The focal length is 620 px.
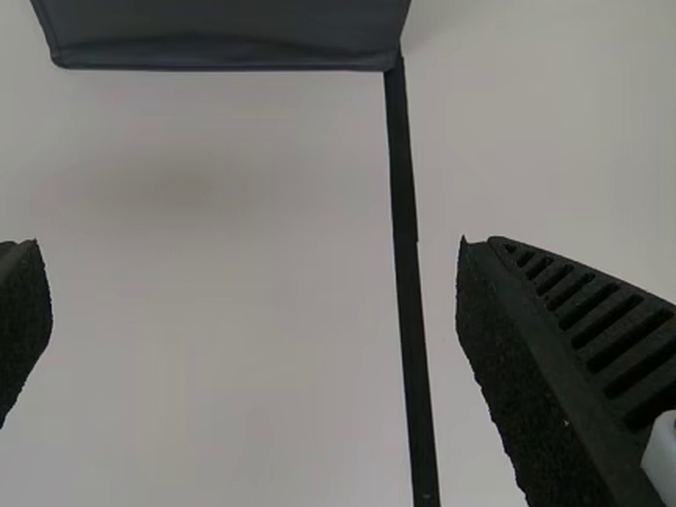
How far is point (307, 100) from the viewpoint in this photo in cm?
51.5

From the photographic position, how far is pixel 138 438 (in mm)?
402

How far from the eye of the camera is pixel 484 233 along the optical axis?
0.486 metres

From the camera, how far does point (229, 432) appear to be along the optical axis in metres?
0.410

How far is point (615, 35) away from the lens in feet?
1.907

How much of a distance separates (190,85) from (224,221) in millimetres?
132

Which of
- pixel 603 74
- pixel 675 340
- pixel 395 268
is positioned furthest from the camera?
pixel 603 74

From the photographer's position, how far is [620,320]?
8.8cm

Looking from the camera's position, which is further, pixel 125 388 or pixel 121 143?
pixel 121 143

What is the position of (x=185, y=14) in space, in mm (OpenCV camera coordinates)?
(-117, -183, 455)

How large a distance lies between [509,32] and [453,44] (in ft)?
0.190

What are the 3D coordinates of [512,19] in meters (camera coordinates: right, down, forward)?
(0.163, -0.220, 0.575)

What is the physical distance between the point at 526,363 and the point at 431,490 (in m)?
0.355

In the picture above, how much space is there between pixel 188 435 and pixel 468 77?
1.231 ft

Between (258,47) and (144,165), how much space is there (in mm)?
136

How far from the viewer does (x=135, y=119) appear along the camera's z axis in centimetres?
49.1

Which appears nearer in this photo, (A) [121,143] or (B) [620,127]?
(A) [121,143]

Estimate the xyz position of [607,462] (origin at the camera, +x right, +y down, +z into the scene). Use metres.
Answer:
(0.029, 0.022, 0.069)

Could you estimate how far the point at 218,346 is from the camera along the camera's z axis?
1.413ft

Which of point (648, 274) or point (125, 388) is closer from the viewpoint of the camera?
point (125, 388)

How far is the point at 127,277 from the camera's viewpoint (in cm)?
44.1

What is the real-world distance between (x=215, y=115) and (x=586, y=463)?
47.0 centimetres

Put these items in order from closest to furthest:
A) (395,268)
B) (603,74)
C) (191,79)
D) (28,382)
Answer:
1. (28,382)
2. (395,268)
3. (191,79)
4. (603,74)
